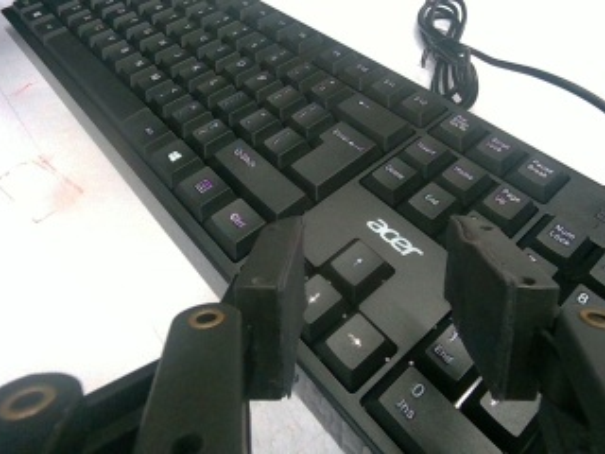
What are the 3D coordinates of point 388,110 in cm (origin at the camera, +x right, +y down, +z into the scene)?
(4.0, -5.4, 18.7)

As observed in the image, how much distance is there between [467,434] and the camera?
4.00 inches

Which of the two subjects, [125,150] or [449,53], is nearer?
[125,150]

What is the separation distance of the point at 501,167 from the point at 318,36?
13.0 cm

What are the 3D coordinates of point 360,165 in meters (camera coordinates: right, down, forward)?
(0.024, -0.025, 0.165)

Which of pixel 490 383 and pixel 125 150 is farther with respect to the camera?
pixel 125 150

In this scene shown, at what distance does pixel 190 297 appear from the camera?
0.518 feet

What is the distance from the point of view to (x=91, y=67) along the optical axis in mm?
233

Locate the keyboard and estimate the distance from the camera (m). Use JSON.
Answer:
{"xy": [318, 123], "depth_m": 0.179}

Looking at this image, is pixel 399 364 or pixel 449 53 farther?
pixel 449 53

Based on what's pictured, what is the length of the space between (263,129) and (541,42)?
0.640 ft

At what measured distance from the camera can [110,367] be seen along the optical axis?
14.4 cm

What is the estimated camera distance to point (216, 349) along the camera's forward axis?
64mm

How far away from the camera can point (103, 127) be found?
0.675 feet

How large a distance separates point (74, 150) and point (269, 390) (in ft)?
0.632

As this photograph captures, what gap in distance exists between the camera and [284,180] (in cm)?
16.2

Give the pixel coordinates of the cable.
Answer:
(551, 80)

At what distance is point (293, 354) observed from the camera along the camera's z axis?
0.279 feet

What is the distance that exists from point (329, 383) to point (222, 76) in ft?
0.543
